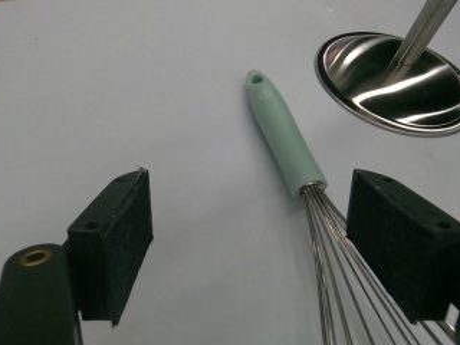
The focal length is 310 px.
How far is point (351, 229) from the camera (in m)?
0.102
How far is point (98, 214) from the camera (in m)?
0.074
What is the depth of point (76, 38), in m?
0.287
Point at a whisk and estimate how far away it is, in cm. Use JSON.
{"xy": [361, 315], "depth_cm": 16.2}
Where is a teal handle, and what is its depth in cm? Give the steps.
Pixel: (301, 168)
Edge pixels: (266, 140), (296, 125)
Apparent size = √((296 − 266)² + (140 − 125)²) = 34 px
Physical size ≈ 2.2 cm
Depth = focal length × physical size / apparent size = 310 × 2.2 / 34 = 20.1 cm
